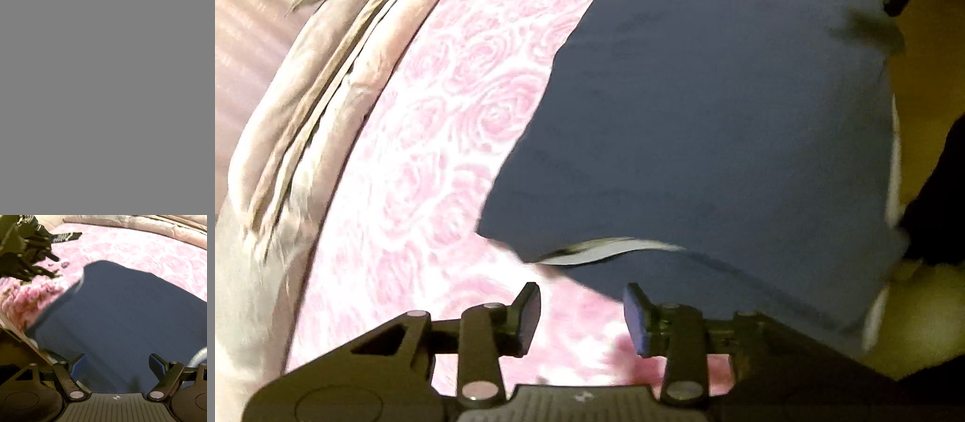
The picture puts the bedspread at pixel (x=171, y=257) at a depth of 16.8 inches.
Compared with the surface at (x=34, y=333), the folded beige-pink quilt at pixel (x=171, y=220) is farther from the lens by 7.0 inches.
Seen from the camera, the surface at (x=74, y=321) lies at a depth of 12.2 inches.
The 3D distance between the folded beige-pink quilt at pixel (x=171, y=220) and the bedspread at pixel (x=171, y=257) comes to 11.2 inches.
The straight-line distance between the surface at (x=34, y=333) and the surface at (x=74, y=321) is 4.4 inches.
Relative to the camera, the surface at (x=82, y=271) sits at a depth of 17.1 inches.
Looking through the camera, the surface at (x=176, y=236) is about 20.4 inches away.
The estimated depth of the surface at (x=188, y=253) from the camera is 17.4 inches.
